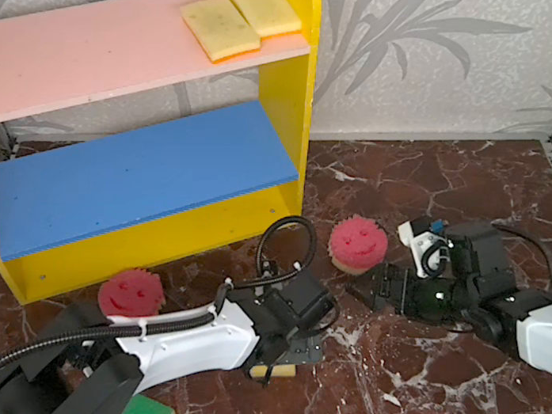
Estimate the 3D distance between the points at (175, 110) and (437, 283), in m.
0.68
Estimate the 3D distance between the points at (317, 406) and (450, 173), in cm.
55.9
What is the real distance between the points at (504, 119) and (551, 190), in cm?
19.1
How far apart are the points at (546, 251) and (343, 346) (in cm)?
35.1
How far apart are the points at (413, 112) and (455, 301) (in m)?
0.59
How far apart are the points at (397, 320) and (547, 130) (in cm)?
61.6
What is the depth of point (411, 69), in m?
1.16
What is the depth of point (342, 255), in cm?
101.5
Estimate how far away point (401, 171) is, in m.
1.19
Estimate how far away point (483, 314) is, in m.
0.67
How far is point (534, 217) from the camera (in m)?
1.11
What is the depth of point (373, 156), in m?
1.22
